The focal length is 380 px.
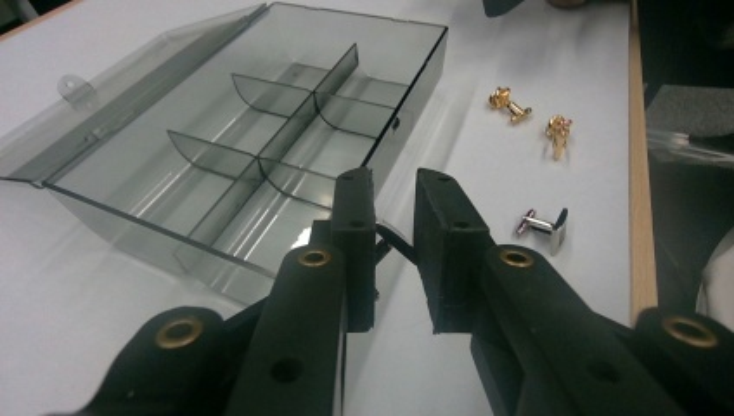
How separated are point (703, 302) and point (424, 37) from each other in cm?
23.1

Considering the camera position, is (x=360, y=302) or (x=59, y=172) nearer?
(x=360, y=302)

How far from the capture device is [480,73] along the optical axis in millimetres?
270

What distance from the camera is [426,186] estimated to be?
9.7cm

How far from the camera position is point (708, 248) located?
0.242 meters

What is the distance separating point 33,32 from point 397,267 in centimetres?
42.1

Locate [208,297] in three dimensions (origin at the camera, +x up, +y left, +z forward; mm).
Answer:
(-40, 70, 167)

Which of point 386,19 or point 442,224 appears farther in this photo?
point 386,19

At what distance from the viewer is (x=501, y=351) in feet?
0.233

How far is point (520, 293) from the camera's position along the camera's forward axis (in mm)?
64

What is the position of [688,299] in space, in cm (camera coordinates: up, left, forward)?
(-5.5, -19.5, 22.4)

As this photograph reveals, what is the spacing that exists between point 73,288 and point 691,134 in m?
1.553

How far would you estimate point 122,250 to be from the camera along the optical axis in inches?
7.27

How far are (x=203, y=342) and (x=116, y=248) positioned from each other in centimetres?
16.3

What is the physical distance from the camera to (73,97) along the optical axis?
27.2 centimetres

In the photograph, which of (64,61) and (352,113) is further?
(64,61)

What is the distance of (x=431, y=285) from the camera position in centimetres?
8.8
